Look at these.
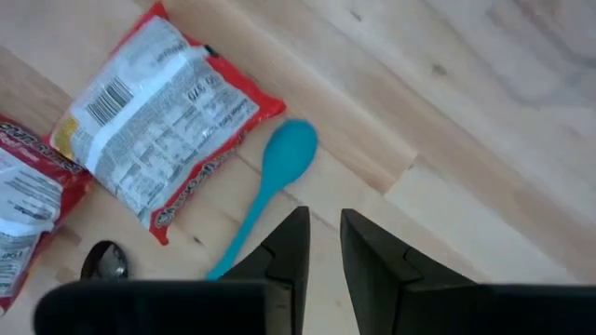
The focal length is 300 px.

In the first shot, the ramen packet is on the left.
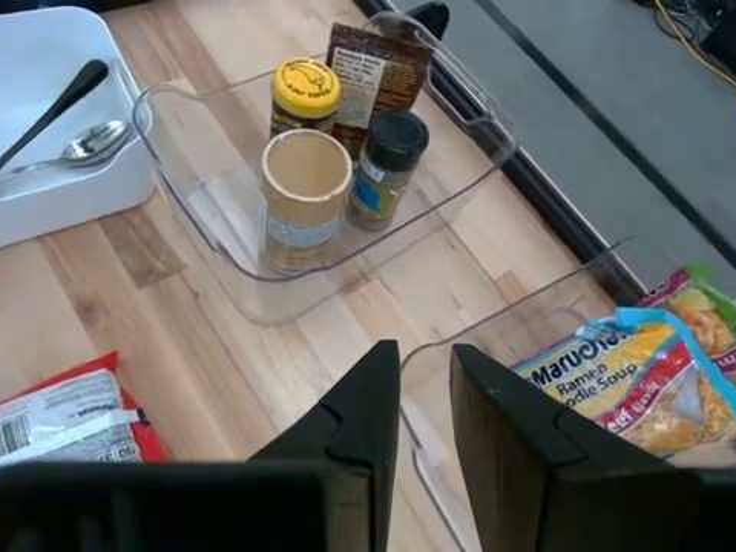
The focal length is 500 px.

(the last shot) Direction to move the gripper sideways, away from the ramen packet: left.
